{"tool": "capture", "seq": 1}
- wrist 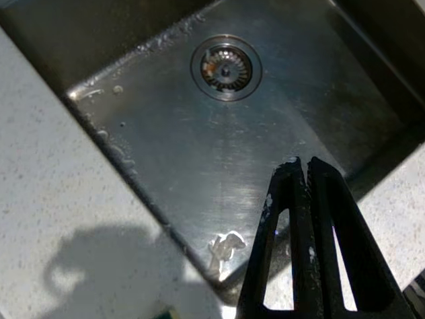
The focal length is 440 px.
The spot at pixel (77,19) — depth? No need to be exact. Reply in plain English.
Close to 60 cm.

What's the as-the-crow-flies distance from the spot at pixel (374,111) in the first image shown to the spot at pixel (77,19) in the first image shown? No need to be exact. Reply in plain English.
It's about 46 cm.

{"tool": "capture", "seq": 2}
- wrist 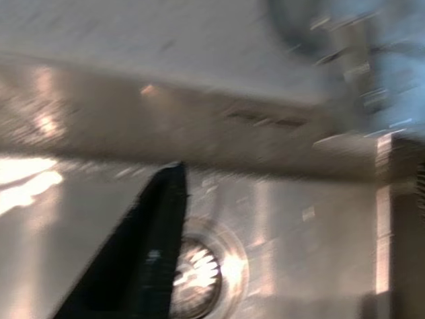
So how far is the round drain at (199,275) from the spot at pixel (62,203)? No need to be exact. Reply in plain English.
Approximately 14 cm.

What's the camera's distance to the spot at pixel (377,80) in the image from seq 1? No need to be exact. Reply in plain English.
Close to 73 cm.

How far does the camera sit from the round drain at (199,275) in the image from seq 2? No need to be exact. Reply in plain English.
42 cm or so.

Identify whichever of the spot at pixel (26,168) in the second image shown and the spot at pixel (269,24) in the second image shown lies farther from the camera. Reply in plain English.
The farther one is the spot at pixel (26,168) in the second image shown.

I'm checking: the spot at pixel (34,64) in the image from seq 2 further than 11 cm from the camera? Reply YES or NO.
YES

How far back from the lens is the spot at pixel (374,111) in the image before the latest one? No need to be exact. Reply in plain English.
Its depth is about 71 cm.

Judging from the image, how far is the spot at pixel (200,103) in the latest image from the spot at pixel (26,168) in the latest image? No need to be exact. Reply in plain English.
Straight line: 22 cm.

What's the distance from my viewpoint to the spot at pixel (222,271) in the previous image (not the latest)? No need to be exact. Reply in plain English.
Looks like 60 cm.

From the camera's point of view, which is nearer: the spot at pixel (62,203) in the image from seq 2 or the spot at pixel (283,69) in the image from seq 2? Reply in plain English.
The spot at pixel (283,69) in the image from seq 2 is closer to the camera.

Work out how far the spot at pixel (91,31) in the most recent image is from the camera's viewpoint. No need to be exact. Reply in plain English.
Close to 19 cm.

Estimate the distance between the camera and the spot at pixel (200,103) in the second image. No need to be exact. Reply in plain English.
It's roughly 22 cm from the lens.

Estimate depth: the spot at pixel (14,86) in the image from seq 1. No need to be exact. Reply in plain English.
Roughly 46 cm.

